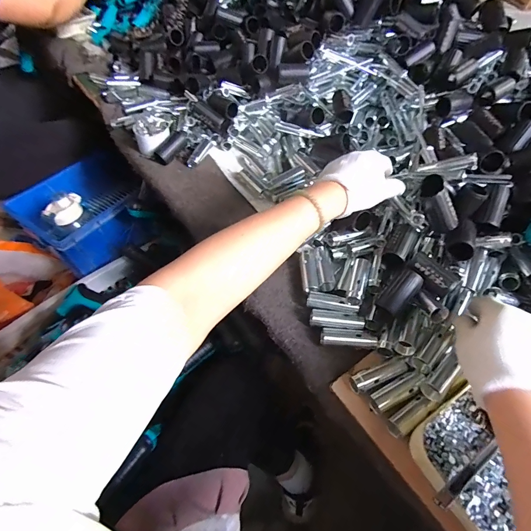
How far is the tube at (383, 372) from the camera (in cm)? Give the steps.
Edge pixels: (352, 387), (406, 360)
Real size ≈ 7.3 cm
Size in the image = sqrt((406 - 352)^2 + (387 - 360)^2) = 60 px
Focal length ≈ 330 px
Depth = focal length * real size / size in the image = 330 * 7.3 / 60 = 40.1 cm
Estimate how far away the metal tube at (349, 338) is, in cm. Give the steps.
Edge pixels: (320, 336), (378, 341)
Real size ≈ 7.7 cm
Size in the image = sqrt((378 - 320)^2 + (341 - 336)^2) = 58 px
Depth = focal length * real size / size in the image = 330 * 7.7 / 58 = 43.8 cm
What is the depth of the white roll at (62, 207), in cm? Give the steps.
Edge pixels: (42, 210), (83, 210)
Real size ≈ 9.8 cm
Size in the image = 83 - 42 = 41 px
Depth = focal length * real size / size in the image = 330 * 9.8 / 41 = 78.9 cm
